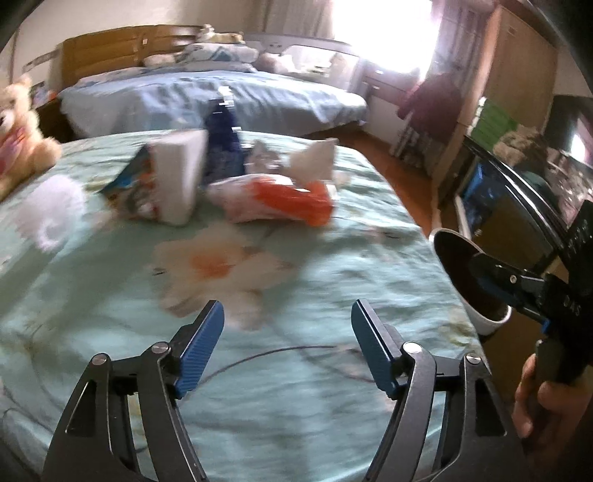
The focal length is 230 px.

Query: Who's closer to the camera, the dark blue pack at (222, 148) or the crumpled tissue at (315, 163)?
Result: the dark blue pack
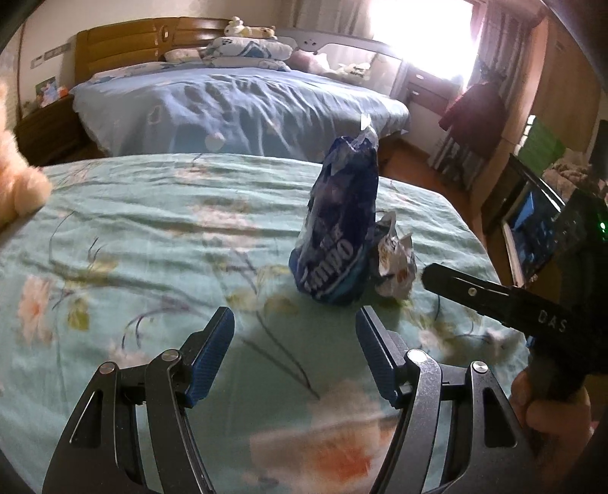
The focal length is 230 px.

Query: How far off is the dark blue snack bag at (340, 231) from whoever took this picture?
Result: about 130 millimetres
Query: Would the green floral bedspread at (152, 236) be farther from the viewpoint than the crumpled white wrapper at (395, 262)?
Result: yes
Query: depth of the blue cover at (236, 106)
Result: about 371 millimetres
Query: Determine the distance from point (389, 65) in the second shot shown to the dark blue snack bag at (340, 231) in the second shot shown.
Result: about 1991 millimetres
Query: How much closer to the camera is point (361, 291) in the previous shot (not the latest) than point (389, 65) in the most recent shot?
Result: 1106 millimetres
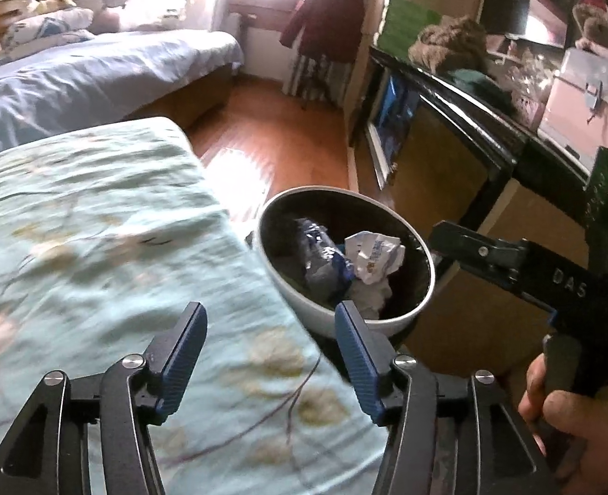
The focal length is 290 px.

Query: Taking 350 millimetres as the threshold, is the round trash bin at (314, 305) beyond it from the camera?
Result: no
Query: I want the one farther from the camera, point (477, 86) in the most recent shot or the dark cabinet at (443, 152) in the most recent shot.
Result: point (477, 86) in the most recent shot
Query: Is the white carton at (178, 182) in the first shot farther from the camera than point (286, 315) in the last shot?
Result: no
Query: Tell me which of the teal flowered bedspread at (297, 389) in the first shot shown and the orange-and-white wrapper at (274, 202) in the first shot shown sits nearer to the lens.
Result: the teal flowered bedspread
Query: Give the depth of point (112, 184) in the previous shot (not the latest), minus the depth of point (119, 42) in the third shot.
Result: -738 millimetres
